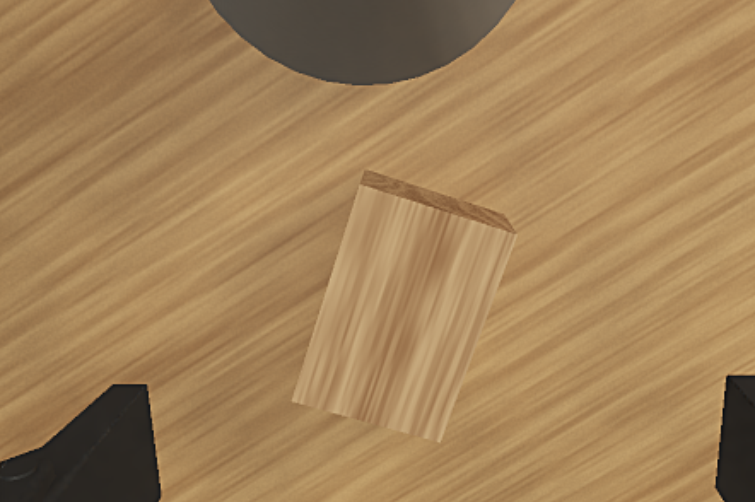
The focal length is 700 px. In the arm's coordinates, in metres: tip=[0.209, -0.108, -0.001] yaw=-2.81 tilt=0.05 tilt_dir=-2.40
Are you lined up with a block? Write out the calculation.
Block: pixel (403, 306)
Spot straight below the gripper: (427, 328)
Offset right in the image: about -0.006 m
Offset up in the image: about 0.006 m
Image right, in the arm's axes = (cos(yaw), sin(yaw)) = (cos(-2.81), sin(-2.81)) = (-0.946, -0.326)
Image up, in the arm's axes = (-sin(yaw), cos(yaw)) = (0.326, -0.946)
Move = offset right * image right + offset up * image up = -0.006 * (-0.946, -0.326) + 0.006 * (0.326, -0.946) = (0.008, -0.004) m
Goal = tip + move = (0.209, -0.108) + (0.008, -0.004) = (0.217, -0.112) m
Distance to move = sqrt(0.008^2 + (-0.004)^2) = 0.009 m
Lined up (within 0.02 m)? 0.009 < 0.02, so yes
